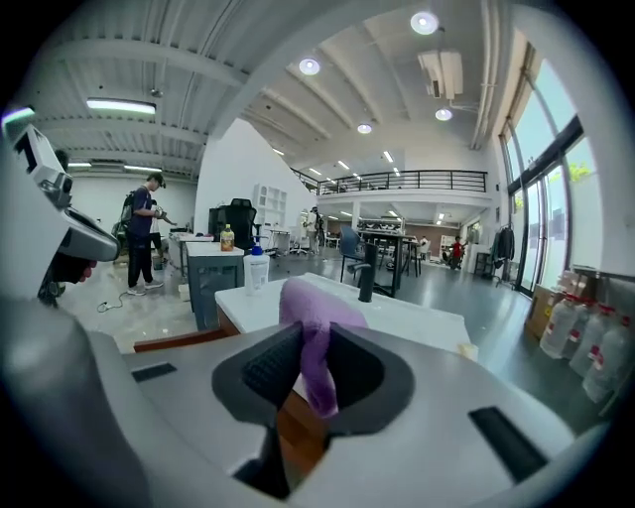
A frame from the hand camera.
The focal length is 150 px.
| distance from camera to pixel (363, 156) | 6.43m |
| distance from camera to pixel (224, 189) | 2.85m |
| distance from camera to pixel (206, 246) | 1.17m |
